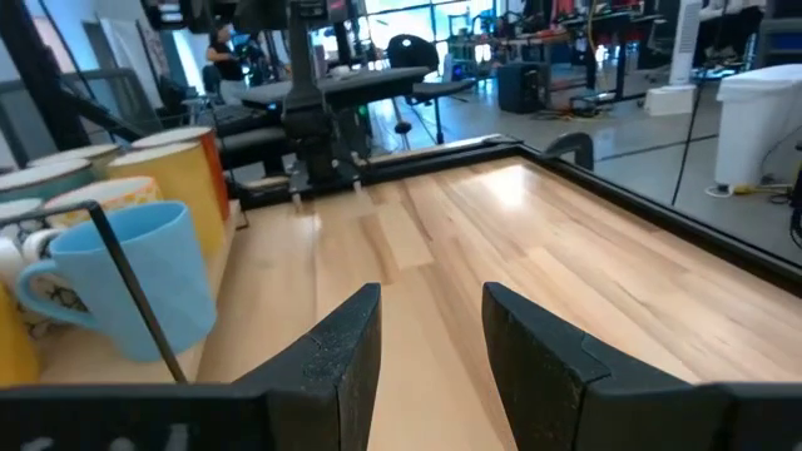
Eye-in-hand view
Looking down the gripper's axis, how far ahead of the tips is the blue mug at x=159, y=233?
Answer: 15.0 centimetres
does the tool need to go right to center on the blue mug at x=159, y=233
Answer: no
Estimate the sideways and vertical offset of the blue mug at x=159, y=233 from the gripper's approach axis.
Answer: left: 16.9 centimetres and down: 4.1 centimetres
